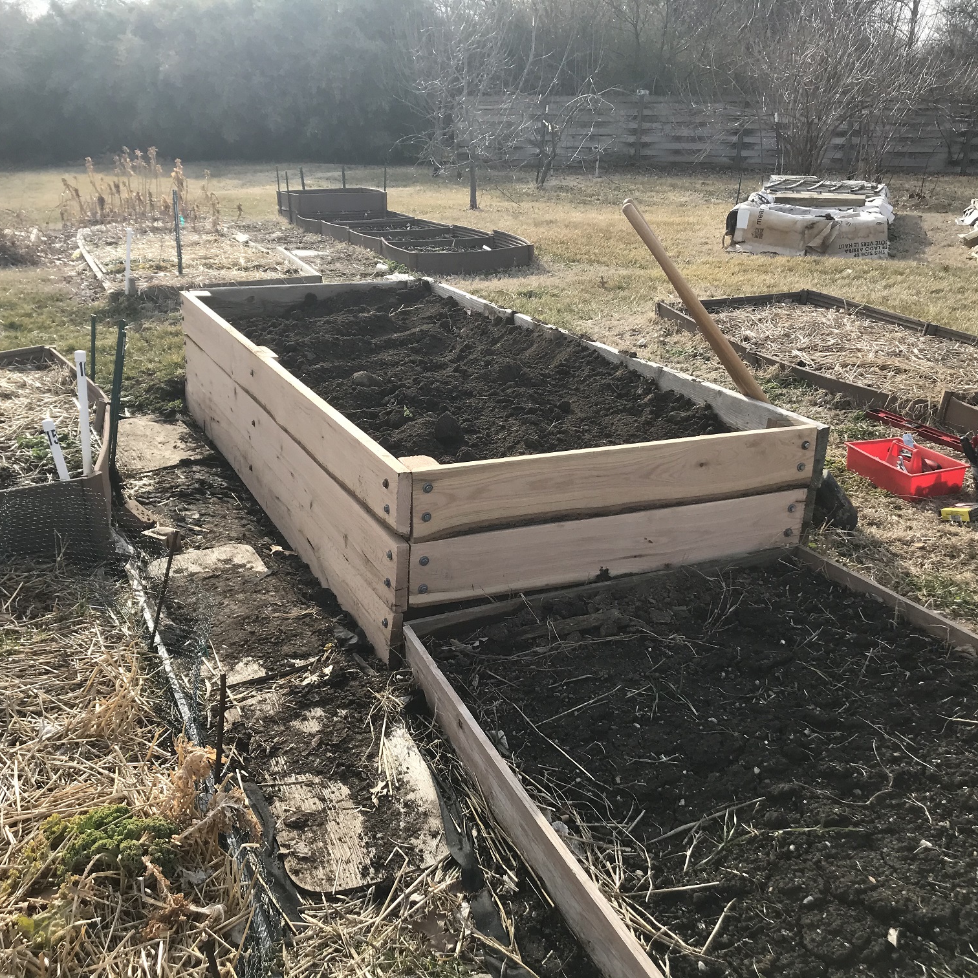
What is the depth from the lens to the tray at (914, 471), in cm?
389.1
